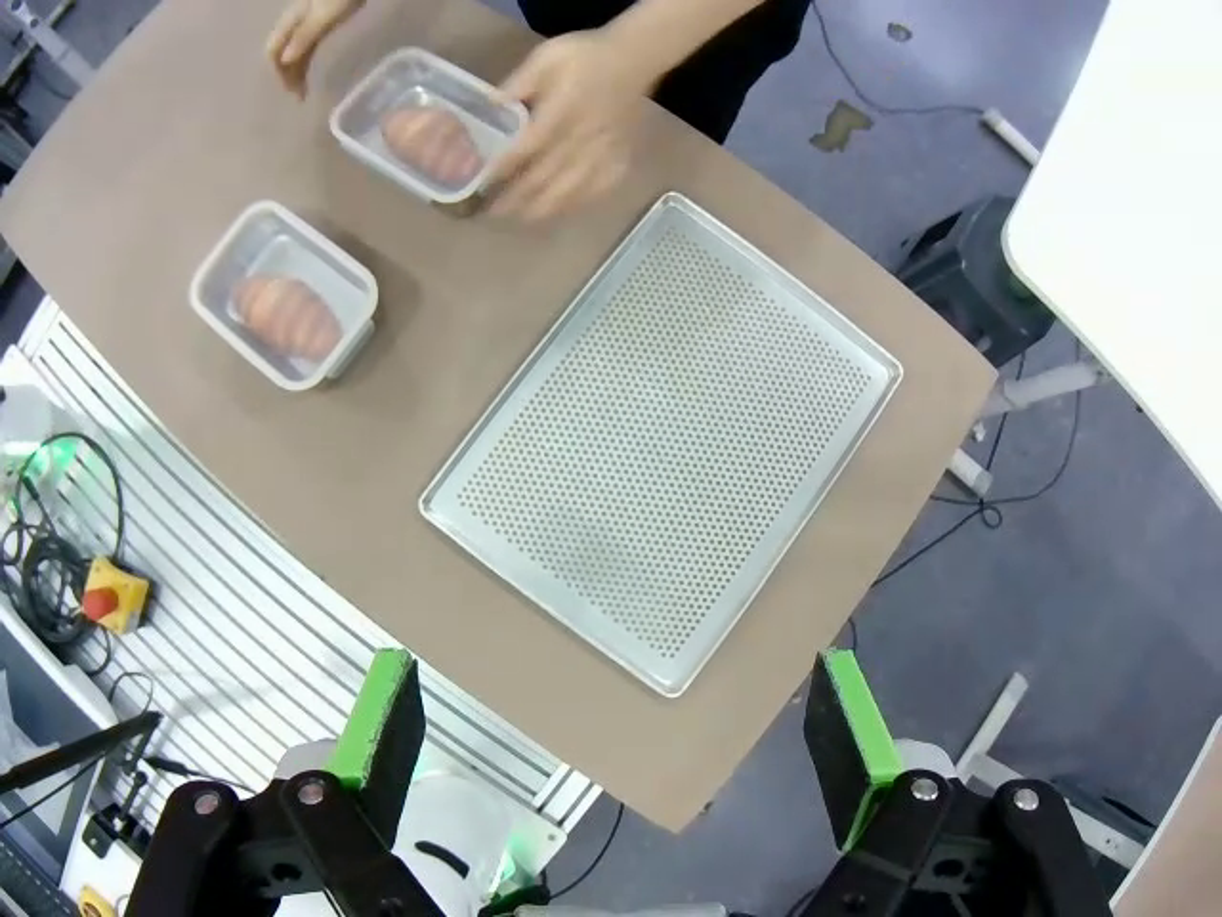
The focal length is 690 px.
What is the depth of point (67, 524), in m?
0.75
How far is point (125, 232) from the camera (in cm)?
64.3
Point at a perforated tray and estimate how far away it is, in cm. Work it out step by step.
Pixel: (667, 436)
Opposite edges: (543, 606), (791, 275)
Size in pixels = √((791 − 543)² + (606 − 275)²) = 414 px
Real size ≈ 40.8 cm
Depth = focal length × real size ÷ size in pixels = 690 × 40.8 ÷ 414 = 68.0 cm
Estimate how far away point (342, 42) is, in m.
0.67
